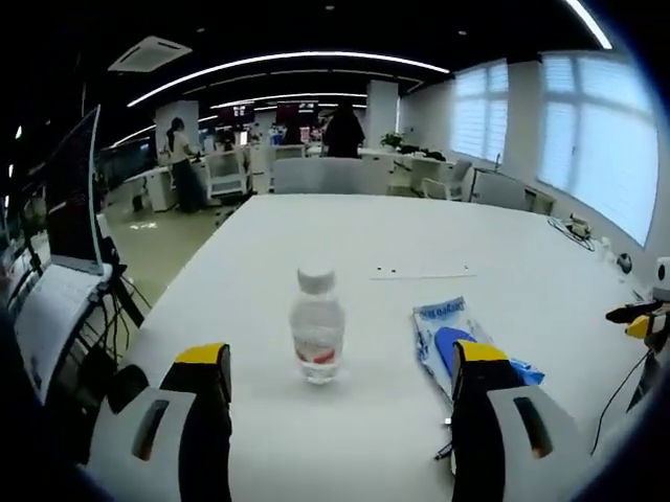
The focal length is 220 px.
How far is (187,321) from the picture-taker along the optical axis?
314mm

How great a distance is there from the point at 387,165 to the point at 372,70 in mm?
3108

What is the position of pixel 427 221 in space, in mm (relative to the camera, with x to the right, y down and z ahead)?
(309, -98, 749)

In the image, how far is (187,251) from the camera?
75.67 inches

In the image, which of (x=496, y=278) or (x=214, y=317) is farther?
(x=496, y=278)

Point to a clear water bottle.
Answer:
(316, 326)

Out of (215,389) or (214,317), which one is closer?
(215,389)

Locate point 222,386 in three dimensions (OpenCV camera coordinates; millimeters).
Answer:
(-51, 59, 71)

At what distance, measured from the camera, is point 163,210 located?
9.723 ft

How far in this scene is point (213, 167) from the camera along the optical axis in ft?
7.24

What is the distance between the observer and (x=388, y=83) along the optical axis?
4481mm

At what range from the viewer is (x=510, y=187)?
120.2 centimetres

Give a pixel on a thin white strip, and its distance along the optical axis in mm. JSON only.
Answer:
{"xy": [419, 275], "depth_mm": 466}

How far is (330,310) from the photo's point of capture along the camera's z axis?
0.620 feet

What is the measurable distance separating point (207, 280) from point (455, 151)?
4.43 m

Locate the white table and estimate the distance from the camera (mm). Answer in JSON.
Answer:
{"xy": [345, 230], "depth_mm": 651}

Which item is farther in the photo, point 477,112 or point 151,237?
point 477,112

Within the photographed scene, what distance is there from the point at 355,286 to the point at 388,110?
230.32 inches

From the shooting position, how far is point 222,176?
2281 millimetres

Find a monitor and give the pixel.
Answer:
[68, 188]

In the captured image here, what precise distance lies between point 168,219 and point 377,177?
3.36 m
